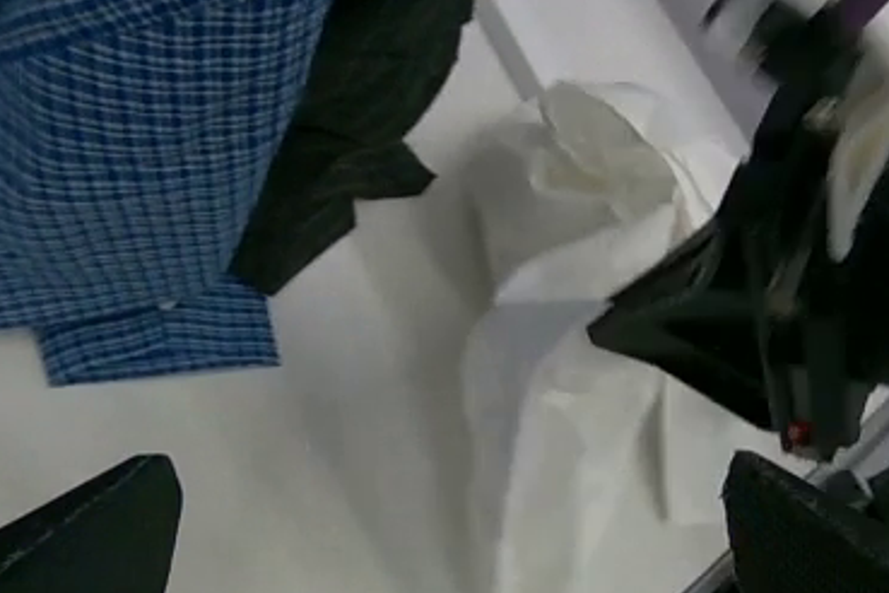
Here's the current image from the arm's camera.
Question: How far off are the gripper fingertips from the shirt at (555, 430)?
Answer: 341 mm.

